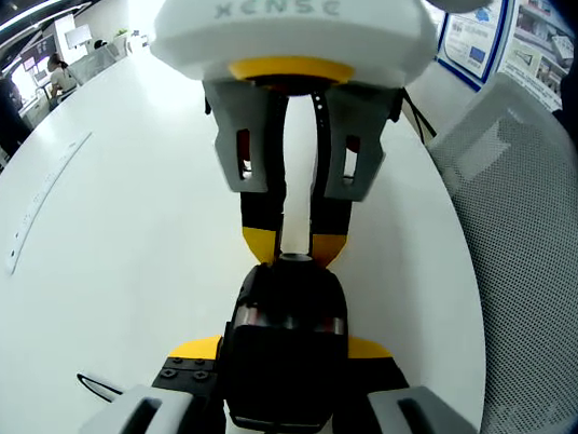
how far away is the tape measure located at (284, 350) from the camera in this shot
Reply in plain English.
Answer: Along the camera's viewing axis, the tape measure located at (284, 350) is 2.5 in out.
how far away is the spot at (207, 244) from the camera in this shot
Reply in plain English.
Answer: Along the camera's viewing axis, the spot at (207, 244) is 6.7 in out.
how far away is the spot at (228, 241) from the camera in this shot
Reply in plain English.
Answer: Along the camera's viewing axis, the spot at (228, 241) is 6.9 in out.
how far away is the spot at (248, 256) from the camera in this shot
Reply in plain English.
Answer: Along the camera's viewing axis, the spot at (248, 256) is 6.6 in out.
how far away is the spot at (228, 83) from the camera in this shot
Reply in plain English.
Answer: Along the camera's viewing axis, the spot at (228, 83) is 3.4 in out.
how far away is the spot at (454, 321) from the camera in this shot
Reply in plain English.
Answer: Along the camera's viewing axis, the spot at (454, 321) is 5.6 in out.
